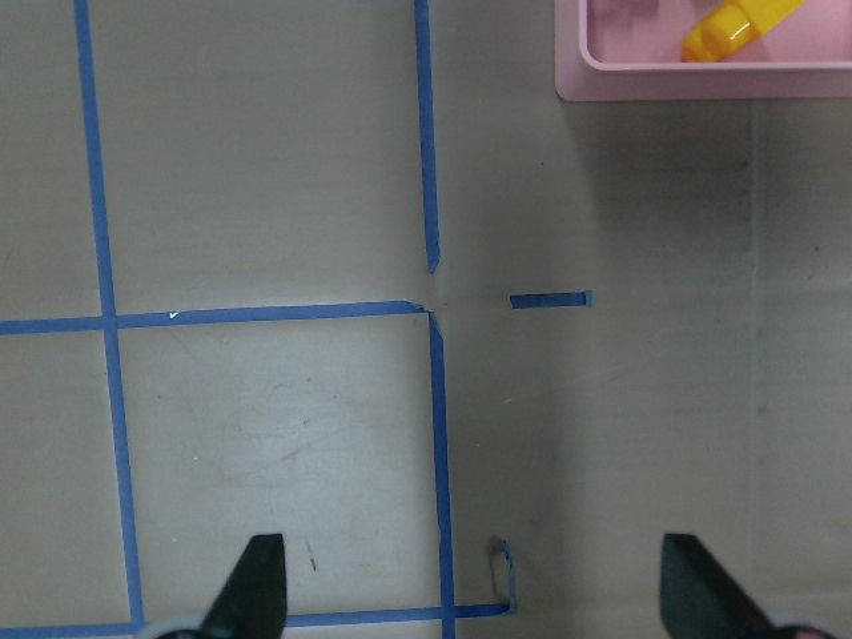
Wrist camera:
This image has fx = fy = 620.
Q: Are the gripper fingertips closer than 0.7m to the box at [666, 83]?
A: yes
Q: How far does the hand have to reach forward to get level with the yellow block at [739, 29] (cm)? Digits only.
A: 26.2
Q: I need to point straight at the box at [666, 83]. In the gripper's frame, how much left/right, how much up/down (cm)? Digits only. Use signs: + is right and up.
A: (+13.8, +18.4)
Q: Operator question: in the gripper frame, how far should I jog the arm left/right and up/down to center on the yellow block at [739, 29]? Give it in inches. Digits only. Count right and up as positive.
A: (+7.3, +8.5)
